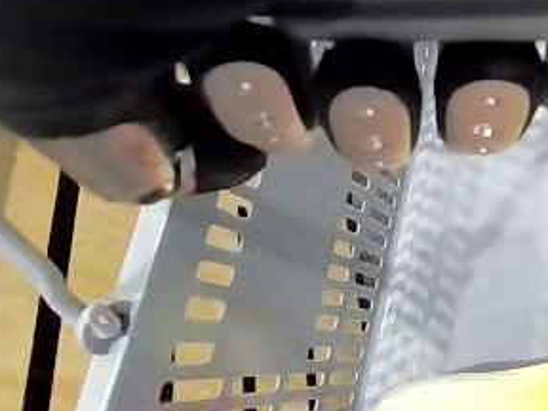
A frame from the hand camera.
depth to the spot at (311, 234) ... 0.261 metres
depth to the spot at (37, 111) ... 0.073 metres
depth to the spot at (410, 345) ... 0.300 metres
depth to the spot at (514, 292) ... 0.278 metres
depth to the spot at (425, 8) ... 0.066 metres
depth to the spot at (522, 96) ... 0.074 metres
